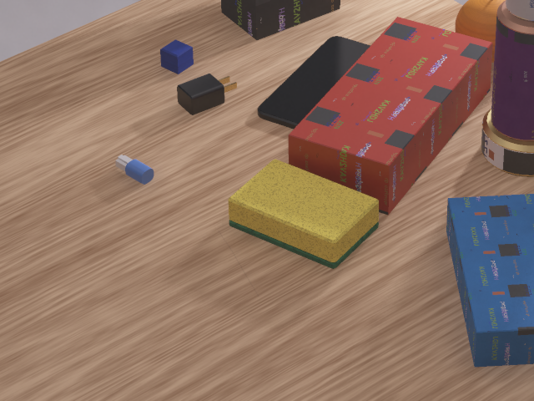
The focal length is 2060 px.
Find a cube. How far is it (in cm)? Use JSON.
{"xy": [177, 57], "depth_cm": 200.5}
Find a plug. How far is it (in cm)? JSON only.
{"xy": [135, 169], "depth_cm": 187.3}
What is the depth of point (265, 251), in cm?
179.6
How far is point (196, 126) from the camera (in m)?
1.949
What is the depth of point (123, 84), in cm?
200.7
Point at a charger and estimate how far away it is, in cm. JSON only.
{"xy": [203, 93], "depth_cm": 195.5}
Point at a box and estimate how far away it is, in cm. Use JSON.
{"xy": [394, 110], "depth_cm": 186.5}
